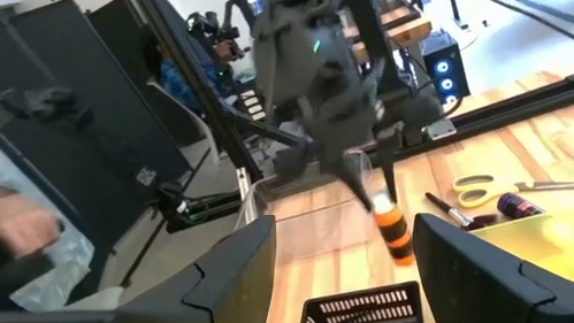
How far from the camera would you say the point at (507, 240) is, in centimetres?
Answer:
43.6
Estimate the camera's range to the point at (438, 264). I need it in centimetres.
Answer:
8.7
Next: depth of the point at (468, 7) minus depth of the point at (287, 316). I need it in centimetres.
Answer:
339.1
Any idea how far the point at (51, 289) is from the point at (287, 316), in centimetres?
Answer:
219.1
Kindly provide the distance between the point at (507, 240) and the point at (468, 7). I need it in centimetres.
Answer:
429.7
